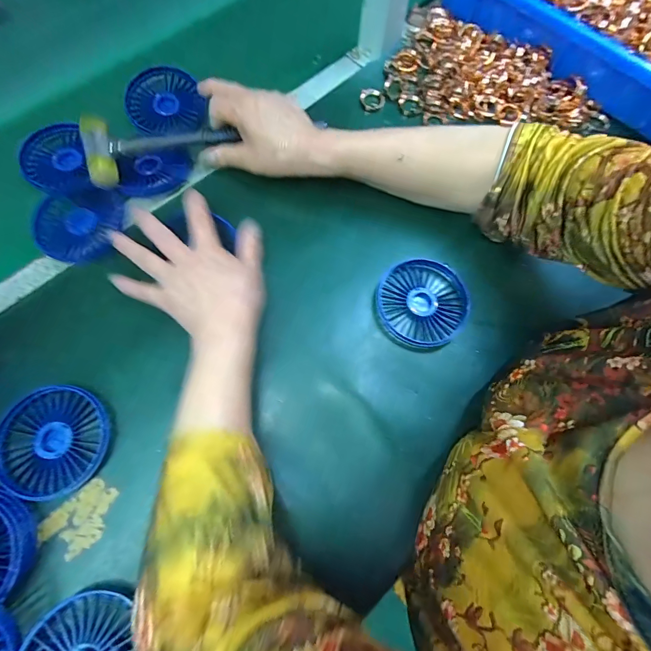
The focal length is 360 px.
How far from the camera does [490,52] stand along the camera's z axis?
0.435 meters

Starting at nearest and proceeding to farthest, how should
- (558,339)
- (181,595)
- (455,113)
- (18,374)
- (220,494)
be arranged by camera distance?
(181,595) < (220,494) < (558,339) < (18,374) < (455,113)

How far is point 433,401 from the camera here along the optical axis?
328mm

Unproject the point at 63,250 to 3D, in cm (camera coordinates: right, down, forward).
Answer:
(-25.5, -7.4, 35.0)

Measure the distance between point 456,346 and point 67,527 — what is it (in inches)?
14.36

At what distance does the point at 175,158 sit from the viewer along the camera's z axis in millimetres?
384

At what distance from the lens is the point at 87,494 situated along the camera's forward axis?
295 mm

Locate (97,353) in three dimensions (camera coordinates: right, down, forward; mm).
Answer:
(-211, 26, 332)

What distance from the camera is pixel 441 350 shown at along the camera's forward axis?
13.34 inches

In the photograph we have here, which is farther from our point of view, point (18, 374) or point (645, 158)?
point (18, 374)

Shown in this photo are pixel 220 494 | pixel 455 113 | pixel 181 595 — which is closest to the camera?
pixel 181 595

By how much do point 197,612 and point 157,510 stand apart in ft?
0.203

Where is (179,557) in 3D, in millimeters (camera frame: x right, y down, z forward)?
(-85, 135, 209)

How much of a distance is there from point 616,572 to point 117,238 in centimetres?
41.1

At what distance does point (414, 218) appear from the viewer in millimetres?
376

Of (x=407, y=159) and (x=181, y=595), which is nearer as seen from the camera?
(x=181, y=595)

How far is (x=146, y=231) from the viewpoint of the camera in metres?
0.340

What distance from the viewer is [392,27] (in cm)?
46.9

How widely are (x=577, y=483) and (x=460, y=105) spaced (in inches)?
16.17

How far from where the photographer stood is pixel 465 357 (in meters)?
0.337

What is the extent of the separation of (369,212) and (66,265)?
1.002 feet

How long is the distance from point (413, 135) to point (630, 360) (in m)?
0.247

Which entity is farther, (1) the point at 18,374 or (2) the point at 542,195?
(1) the point at 18,374
